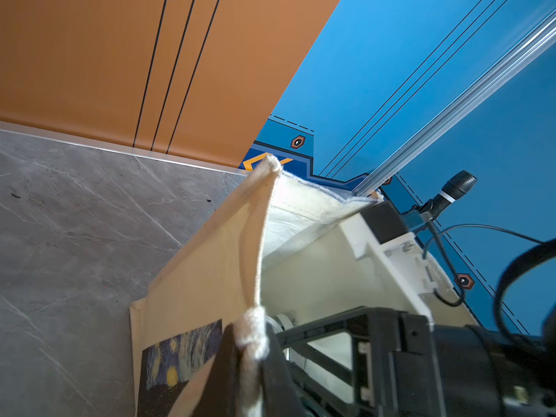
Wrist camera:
Okay, how far behind the spot at x=83, y=32 does the spot at x=482, y=173 sit? Tell me briefly. 54.8 centimetres more distance.
What distance is the spot at x=253, y=245 from the camera at? Tell me briefly. Somewhere near 11.6 centimetres.
Which one's further back, the spot at x=365, y=55 or the spot at x=124, y=248? Answer in a sentence. The spot at x=365, y=55 is deeper.
Range to the spot at x=342, y=224? Answer in a sentence. That's 23.9 centimetres.
Distance of the spot at x=253, y=245 relative to the spot at x=124, y=248? Answer in a sentence. That's roughly 31.4 centimetres.
Estimate the camera's range to the spot at x=196, y=366. Tell me briefly. Depth: 14.2 centimetres.
